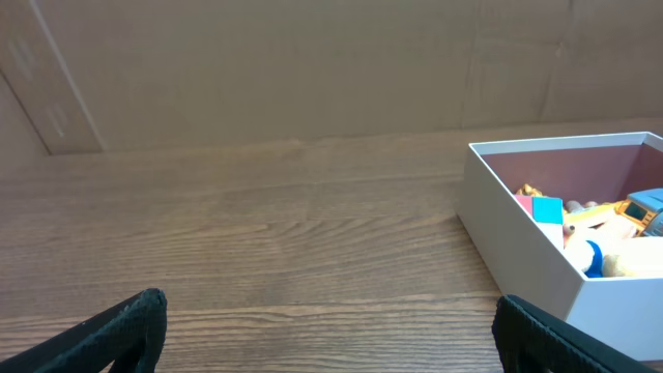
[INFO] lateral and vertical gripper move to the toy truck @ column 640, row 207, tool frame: Right by 270 millimeters, then down by 72 millimeters.
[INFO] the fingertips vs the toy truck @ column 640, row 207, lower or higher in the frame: Lower.
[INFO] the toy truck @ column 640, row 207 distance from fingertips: 335 millimeters.
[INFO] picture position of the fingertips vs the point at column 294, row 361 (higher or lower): Higher.
